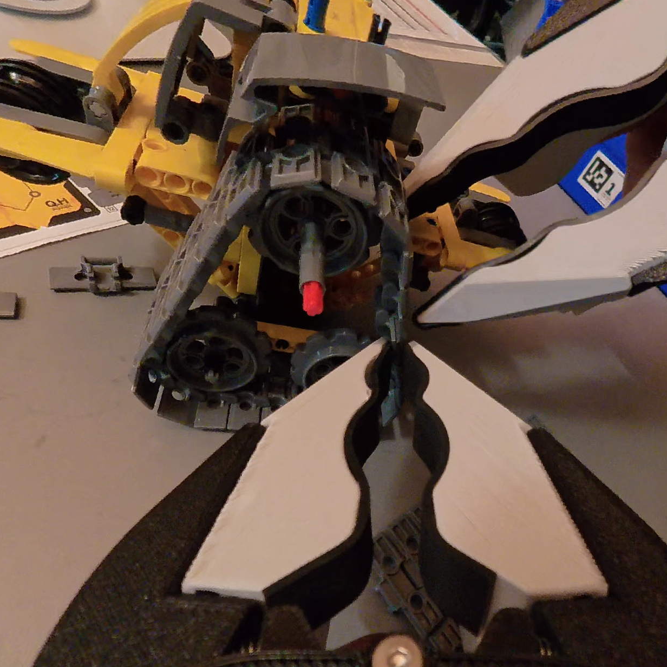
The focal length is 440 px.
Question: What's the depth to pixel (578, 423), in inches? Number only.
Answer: 8.9

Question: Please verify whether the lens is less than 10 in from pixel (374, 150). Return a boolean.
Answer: true

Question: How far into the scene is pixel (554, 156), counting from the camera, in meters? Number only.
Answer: 0.155

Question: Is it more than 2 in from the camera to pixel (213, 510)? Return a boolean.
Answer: true

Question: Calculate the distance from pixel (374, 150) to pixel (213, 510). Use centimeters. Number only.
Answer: 9.5

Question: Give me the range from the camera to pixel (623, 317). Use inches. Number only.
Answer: 12.0

